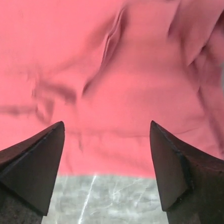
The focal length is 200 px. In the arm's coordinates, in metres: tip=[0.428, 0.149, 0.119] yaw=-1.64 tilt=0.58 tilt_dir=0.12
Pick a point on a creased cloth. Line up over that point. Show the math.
Creased cloth: pixel (100, 58)
Where the gripper would land: (119, 92)
Offset right in the image: about -0.024 m
Offset up in the image: about 0.041 m
Image right, in the arm's axes = (cos(yaw), sin(yaw)) = (cos(-1.64), sin(-1.64)) = (-0.069, -0.998)
Image up, in the arm's axes = (-sin(yaw), cos(yaw)) = (0.998, -0.069)
Move = offset right * image right + offset up * image up = -0.024 * (-0.069, -0.998) + 0.041 * (0.998, -0.069) = (0.043, 0.021) m
Target = tip + move = (0.428, 0.149) + (0.043, 0.021) = (0.471, 0.170) m
Length of the move = sqrt(0.043^2 + 0.021^2) = 0.048 m
Lined up before the move (within 0.02 m)? 0.048 >= 0.02, so no
